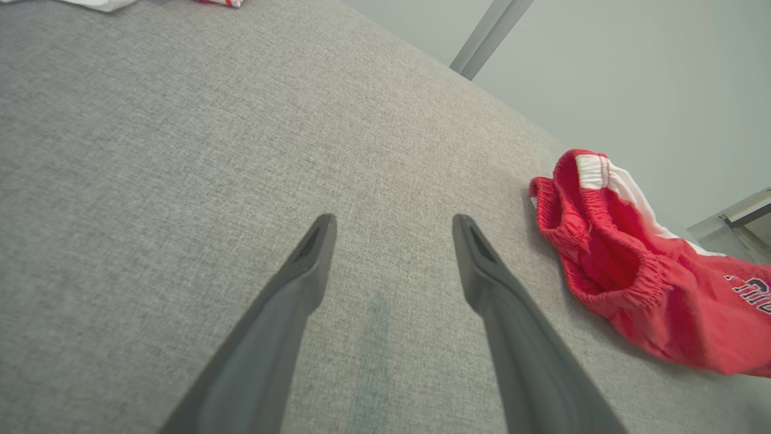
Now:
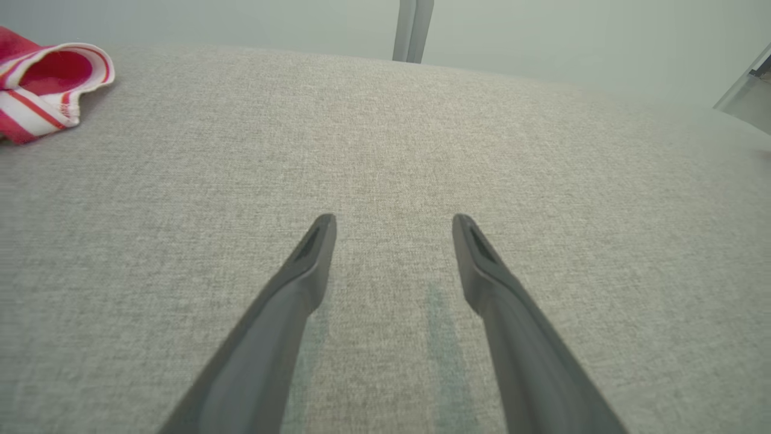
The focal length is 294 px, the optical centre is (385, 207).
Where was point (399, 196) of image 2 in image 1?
[451, 164]
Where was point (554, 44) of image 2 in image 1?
[579, 122]
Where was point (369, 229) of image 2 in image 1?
[429, 174]
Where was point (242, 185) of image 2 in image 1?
[353, 107]
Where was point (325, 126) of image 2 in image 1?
[411, 97]
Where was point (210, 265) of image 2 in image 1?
[329, 146]
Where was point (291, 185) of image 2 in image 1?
[384, 123]
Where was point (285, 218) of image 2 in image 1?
[378, 141]
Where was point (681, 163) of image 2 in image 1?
hidden
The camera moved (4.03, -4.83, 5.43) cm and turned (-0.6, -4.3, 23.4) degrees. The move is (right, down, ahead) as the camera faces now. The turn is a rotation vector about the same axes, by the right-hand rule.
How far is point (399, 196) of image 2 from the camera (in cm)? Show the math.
Same point in image 1: (451, 164)
Lens distortion: small
Without the rotation = (451, 164) rotated by (0.6, 4.3, -23.4) degrees = (450, 133)
Parallax in y = 133 - 196 = -63 px
Pixels from centre = 133 - 207 = -74 px
Depth = (focal length · move down - pixels from centre · move ahead) / parallax = (294 · (-4.83) - (-74) · 5.43) / (-63) = (-1420.02 - (-401.82)) / (-63) = -1018.2 / (-63) = 16.2 cm
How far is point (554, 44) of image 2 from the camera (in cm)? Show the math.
Same point in image 1: (579, 122)
Lens distortion: small
Without the rotation = (579, 122) rotated by (0.6, 4.3, -23.4) degrees = (558, 36)
Parallax in y = 36 - 44 = -8 px, too small to triangulate
Depth ≈ 66.2 cm
